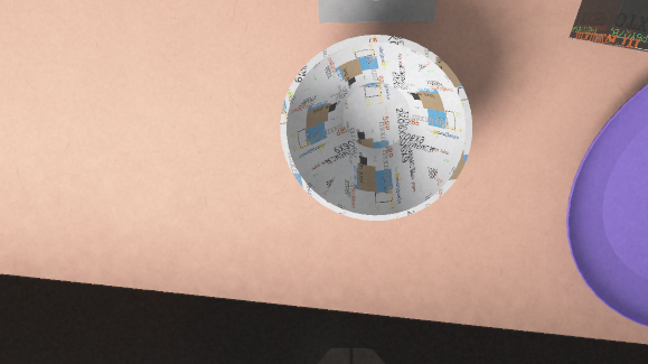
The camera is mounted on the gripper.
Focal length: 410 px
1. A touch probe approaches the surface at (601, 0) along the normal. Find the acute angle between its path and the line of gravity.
approx. 90°
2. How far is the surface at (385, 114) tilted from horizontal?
approx. 0°
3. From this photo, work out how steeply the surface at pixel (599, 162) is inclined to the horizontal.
approx. 17°
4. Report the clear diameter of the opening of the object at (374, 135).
approx. 0.127 m
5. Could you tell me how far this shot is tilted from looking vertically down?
approx. 24°
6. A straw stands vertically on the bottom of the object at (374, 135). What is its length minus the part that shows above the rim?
approx. 0.058 m
